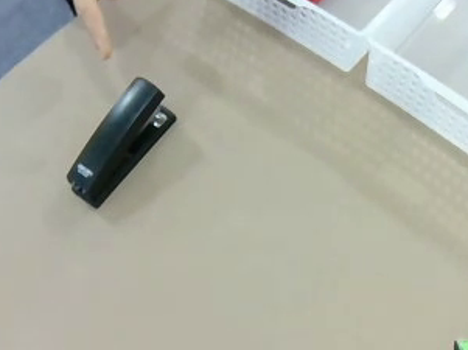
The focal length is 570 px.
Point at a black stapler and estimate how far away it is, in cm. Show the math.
Location: (139, 119)
Edges: (78, 195), (161, 91)
Span in the image = √((161 - 78)² + (195 - 91)²) = 133 px
Real span ≈ 11.9 cm
Depth = focal length × real span / span in the image = 570 × 11.9 / 133 = 51.0 cm
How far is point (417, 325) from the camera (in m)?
0.462
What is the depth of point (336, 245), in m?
0.493
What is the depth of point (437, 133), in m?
0.539
